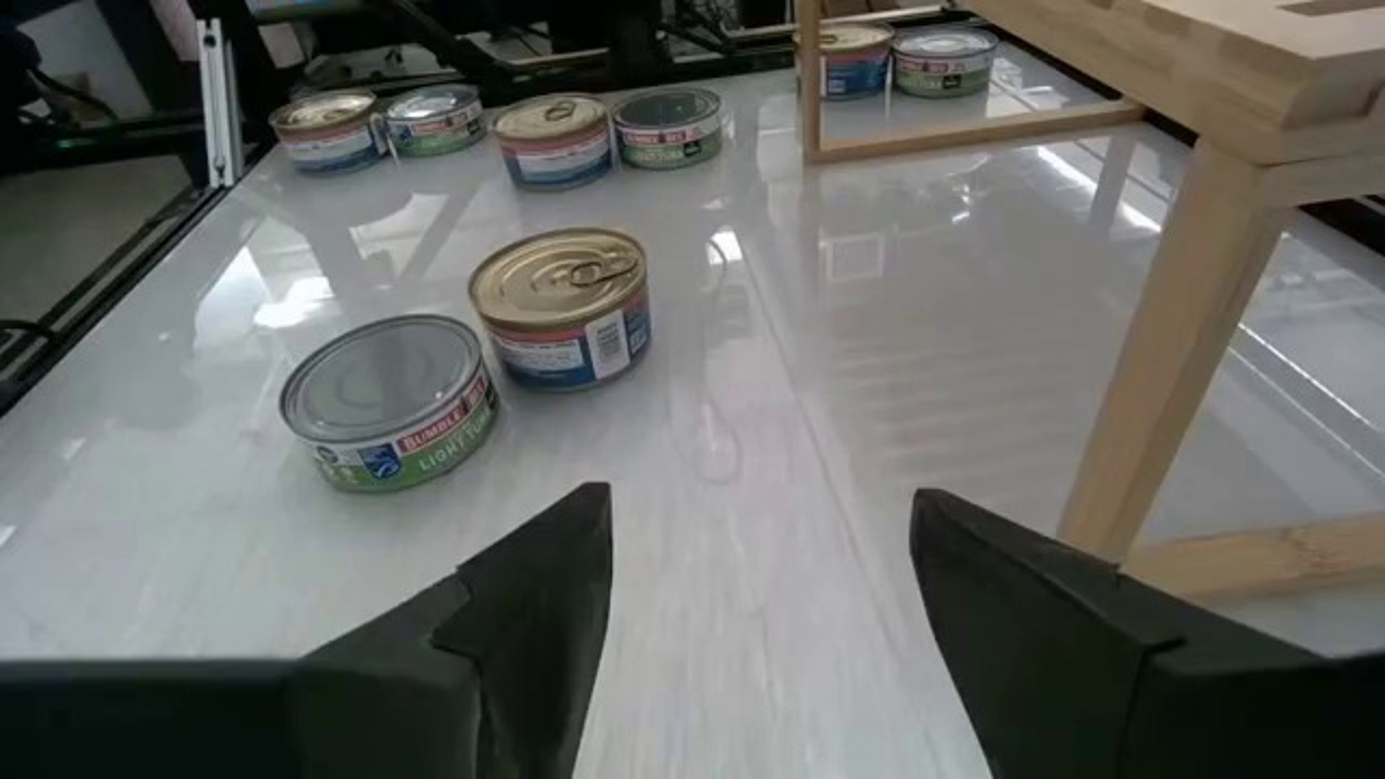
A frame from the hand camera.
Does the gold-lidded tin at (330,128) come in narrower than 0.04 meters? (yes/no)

No

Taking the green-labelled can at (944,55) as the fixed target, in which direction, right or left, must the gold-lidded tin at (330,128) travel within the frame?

Right

